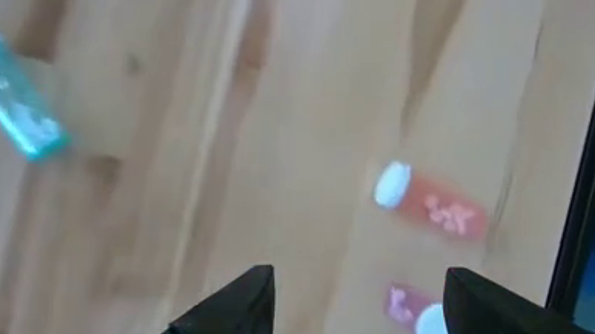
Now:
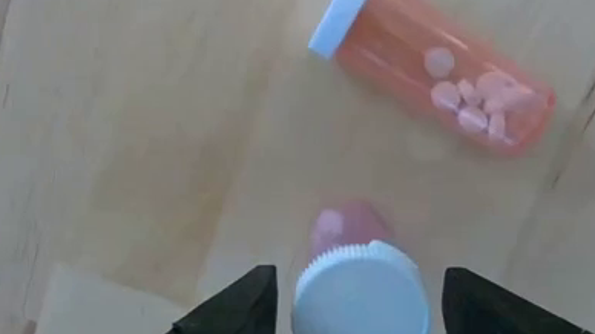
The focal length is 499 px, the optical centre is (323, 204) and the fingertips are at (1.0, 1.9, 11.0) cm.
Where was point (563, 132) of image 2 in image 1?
[490, 226]
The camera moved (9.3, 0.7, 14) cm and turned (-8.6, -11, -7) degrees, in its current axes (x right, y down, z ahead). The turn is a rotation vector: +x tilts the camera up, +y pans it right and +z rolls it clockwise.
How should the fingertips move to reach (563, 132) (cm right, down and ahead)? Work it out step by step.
In image 1: (490, 226)
Lens distortion: small
With the camera's turn undone = (490, 226) rotated by (8.6, 11, 7) degrees = (606, 178)
Disparity in y = 178 - 132 = 46 px
Pixels from centre = 178 - 204 = -26 px
Depth = (focal length * move down - pixels from centre * move ahead) / disparity = (499 * 0.7 - (-26) * 14) / 46 = (349.3 - (-364)) / 46 = 713.3 / 46 = 15.5 cm
Right of the camera = (x - centre x) * depth / focal length = (563 - 323) * 15.5 / 499 = 7.5 cm
Down from the camera = (y - centre y) * depth / focal length = (132 - 204) * 15.5 / 499 = -2.2 cm
Offset = (right, down, depth) - fingertips = (7.5, -2.2, 15.5) - (1.0, 1.9, 11.0) = (6.5, -4.1, 4.5) cm
Between the fingers? no
